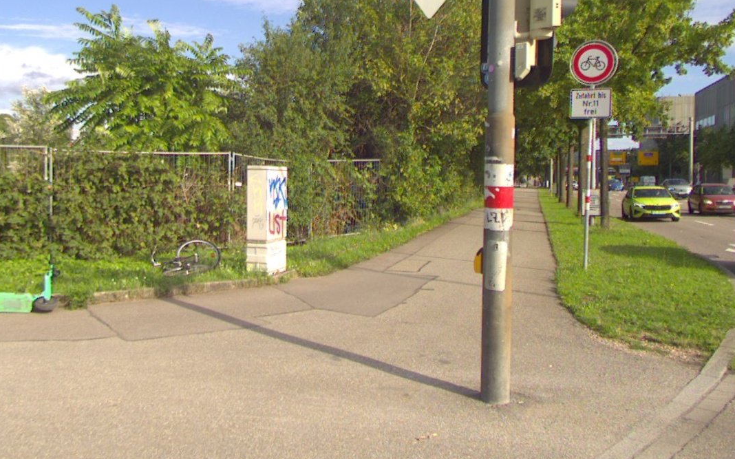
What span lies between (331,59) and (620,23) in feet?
27.4

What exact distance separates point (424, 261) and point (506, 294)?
308 cm

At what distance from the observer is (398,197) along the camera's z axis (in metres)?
18.4

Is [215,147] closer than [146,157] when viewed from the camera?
No

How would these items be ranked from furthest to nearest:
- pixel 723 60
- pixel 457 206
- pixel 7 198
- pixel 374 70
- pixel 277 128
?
pixel 457 206 → pixel 723 60 → pixel 374 70 → pixel 277 128 → pixel 7 198

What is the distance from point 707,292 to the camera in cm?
924

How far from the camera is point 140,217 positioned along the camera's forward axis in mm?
12082

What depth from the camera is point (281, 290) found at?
8571mm

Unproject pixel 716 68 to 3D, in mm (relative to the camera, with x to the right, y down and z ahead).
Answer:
(8322, -3785, 17858)

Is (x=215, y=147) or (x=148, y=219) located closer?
(x=148, y=219)

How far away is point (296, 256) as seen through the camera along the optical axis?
10.7 meters

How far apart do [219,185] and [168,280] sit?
569 centimetres

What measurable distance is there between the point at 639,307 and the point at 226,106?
876 cm

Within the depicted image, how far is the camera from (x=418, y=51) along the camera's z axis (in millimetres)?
17019

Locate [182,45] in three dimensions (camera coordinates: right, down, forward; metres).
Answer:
(-3.87, -3.71, 13.72)

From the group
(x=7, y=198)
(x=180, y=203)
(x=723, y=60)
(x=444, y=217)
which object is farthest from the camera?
(x=444, y=217)

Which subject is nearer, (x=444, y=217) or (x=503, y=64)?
(x=503, y=64)

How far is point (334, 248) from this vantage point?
39.3 feet

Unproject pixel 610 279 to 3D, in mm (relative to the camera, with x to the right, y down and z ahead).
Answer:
(3367, 647, 10416)

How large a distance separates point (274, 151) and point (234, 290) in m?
6.31

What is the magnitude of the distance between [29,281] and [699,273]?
31.1 feet

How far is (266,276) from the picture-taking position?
894cm

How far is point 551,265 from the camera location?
39.7ft
